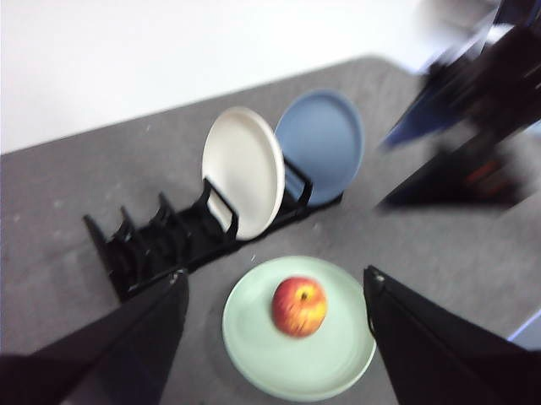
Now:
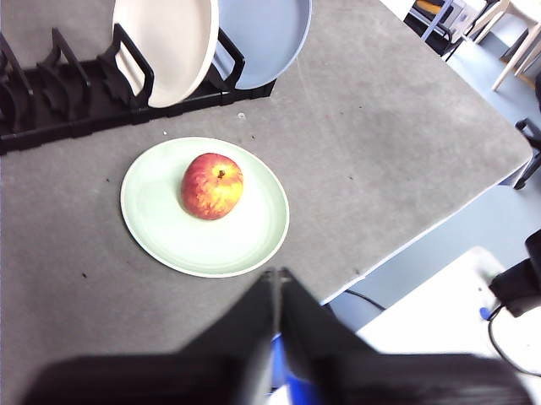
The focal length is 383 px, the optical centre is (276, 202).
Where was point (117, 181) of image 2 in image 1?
[219, 311]
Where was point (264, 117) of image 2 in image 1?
[338, 224]
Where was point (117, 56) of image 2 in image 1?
[209, 200]
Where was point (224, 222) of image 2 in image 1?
[314, 338]
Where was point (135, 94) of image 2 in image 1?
[226, 230]
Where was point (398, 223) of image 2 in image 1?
[498, 313]
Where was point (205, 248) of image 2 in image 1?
[301, 367]
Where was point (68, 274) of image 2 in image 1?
out of view
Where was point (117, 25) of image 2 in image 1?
[206, 178]
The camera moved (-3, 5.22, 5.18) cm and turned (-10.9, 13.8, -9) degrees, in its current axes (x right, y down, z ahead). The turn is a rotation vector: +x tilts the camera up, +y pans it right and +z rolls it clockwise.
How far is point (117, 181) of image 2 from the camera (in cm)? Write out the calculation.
In image 1: (219, 311)
Lens distortion: small
Corrected for the turn = (219, 311) rotated by (10.9, -13.8, 9) degrees = (111, 222)
Parallax in y = 222 - 181 = 41 px
Pixels from centre = 222 - 202 = 20 px
Depth = (focal length × move down - pixels from centre × move ahead) / parallax = (383 × 5.22 - 20 × 5.18) / 41 = (1999.26 - 103.6) / 41 = 1895.66 / 41 = 46.2 cm
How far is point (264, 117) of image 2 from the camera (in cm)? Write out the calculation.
In image 1: (338, 224)
Lens distortion: small
Corrected for the turn = (338, 224) rotated by (10.9, -13.8, 9) degrees = (247, 153)
Parallax in y = 153 - 117 = 36 px
Pixels from centre = 153 - 202 = -49 px
Depth = (focal length × move down - pixels from centre × move ahead) / parallax = (383 × 5.22 - (-49) × 5.18) / 36 = (1999.26 - (-253.82)) / 36 = 2253.08 / 36 = 62.6 cm
